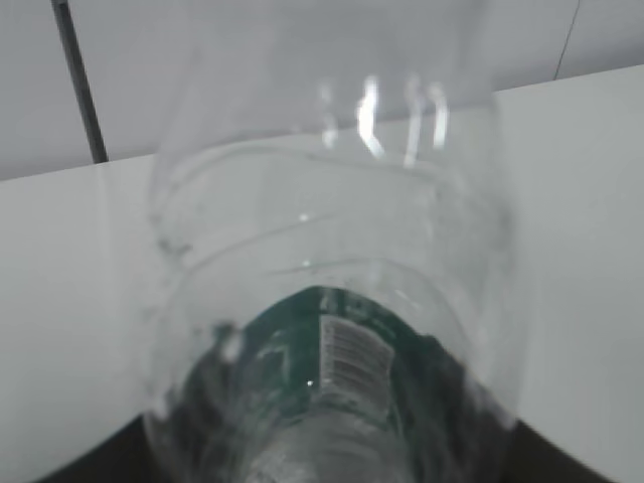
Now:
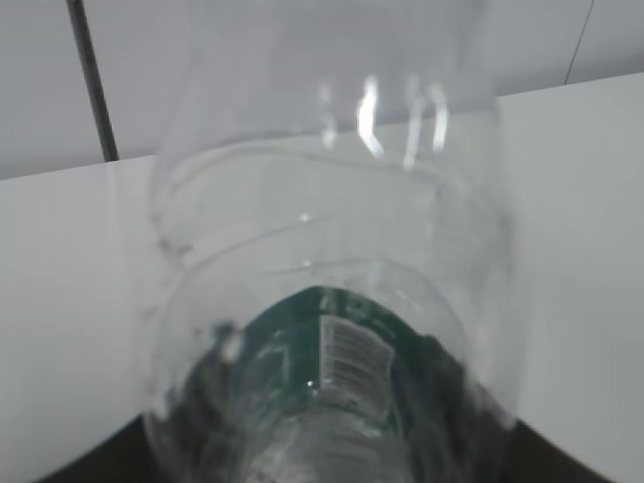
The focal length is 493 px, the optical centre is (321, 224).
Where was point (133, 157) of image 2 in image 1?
[124, 158]
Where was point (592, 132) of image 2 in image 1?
[581, 127]
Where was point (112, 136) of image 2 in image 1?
[100, 137]
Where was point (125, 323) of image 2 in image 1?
[116, 327]
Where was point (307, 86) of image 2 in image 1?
[297, 84]
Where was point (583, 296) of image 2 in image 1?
[574, 292]
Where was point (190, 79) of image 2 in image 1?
[179, 80]
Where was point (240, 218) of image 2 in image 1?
[232, 219]
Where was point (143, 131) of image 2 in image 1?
[132, 132]
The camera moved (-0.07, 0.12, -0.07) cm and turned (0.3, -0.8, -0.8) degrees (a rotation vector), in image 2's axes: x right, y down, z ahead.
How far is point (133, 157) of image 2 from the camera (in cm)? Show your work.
In image 1: (124, 158)
Lens distortion: small
Without the rotation = (124, 158) rotated by (-0.3, 0.8, 0.8) degrees = (133, 158)
Shift in y = 158 - 157 = 1 px, too small to triangulate
Depth by eye ≈ 31.1 cm
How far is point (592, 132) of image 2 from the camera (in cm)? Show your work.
In image 1: (581, 127)
Lens distortion: small
Without the rotation = (581, 127) rotated by (-0.3, 0.8, 0.8) degrees = (591, 133)
Shift in x = 591 - 592 = -1 px, too small to triangulate
Depth by eye ≈ 36.2 cm
